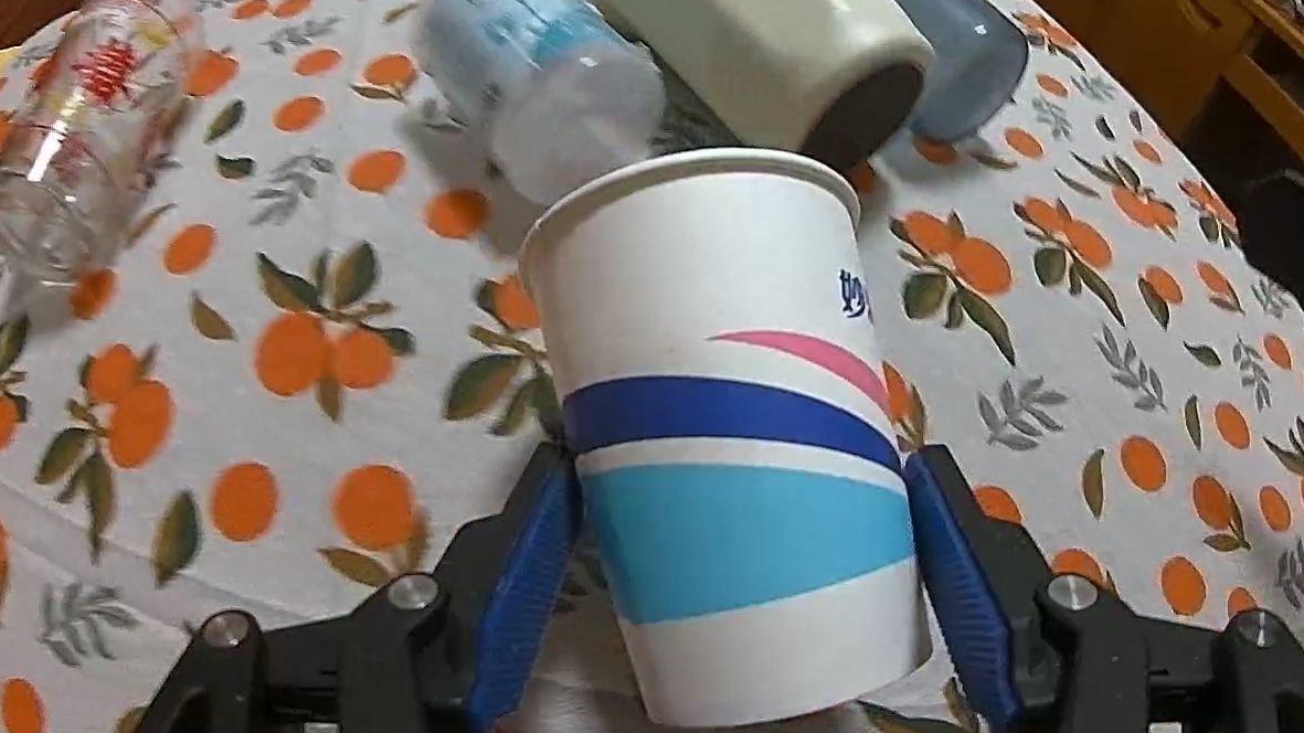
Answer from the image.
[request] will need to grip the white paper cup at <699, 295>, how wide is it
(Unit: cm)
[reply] 4.9 centimeters
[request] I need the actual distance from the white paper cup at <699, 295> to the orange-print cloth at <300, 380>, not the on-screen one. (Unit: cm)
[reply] 12.4 centimeters
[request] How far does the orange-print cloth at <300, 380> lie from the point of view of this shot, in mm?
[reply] 150 millimeters
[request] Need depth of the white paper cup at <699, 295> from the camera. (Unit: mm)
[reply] 98 millimeters
